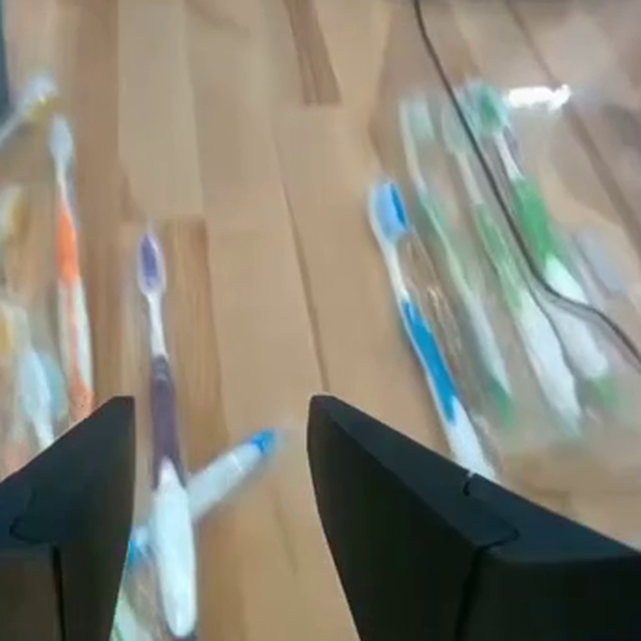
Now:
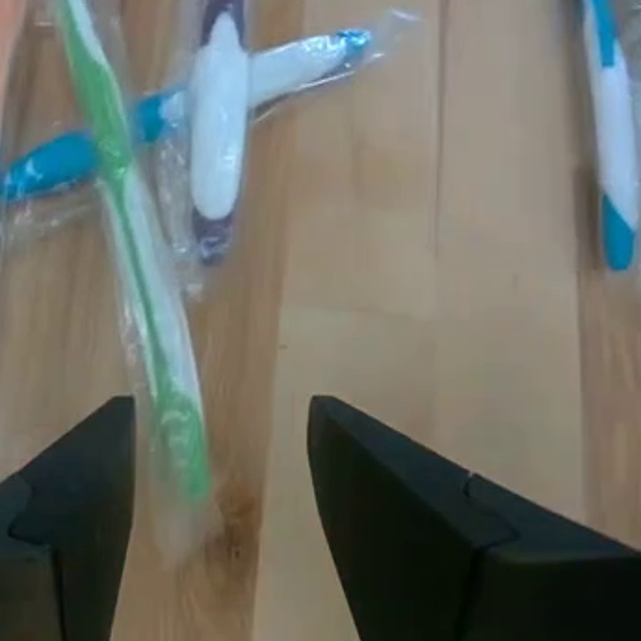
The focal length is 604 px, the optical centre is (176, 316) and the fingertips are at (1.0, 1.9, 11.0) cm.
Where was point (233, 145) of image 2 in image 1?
[185, 573]
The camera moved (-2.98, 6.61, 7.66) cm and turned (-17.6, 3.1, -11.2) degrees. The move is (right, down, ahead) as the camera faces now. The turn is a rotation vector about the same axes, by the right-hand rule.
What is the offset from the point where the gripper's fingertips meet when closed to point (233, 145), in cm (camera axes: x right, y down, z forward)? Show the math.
In image 1: (185, 573)
Lens distortion: small
Corrected for the turn = (185, 573) rotated by (17.6, -3.1, 11.2) degrees = (124, 369)
Disparity in y = 369 − 145 = 224 px
Pixels from centre = 369 − 316 = 53 px
Depth = (focal length × move down − pixels from centre × move ahead) ÷ disparity = (604 × 6.61 − 53 × 7.66) ÷ 224 = (3992.44 − 405.98) ÷ 224 = 3586.46 ÷ 224 = 16.0 cm
Right of the camera = (x − centre x) × depth ÷ focal length = (233 − 176) × 16.0 ÷ 604 = 1.5 cm
Down from the camera = (y − centre y) × depth ÷ focal length = (145 − 316) × 16.0 ÷ 604 = -4.5 cm
Offset = (right, down, depth) − fingertips = (1.5, -4.5, 16.0) − (1.0, 1.9, 11.0) = (0.5, -6.4, 5.0) cm
If I closed now, would that point be between the fingertips? no
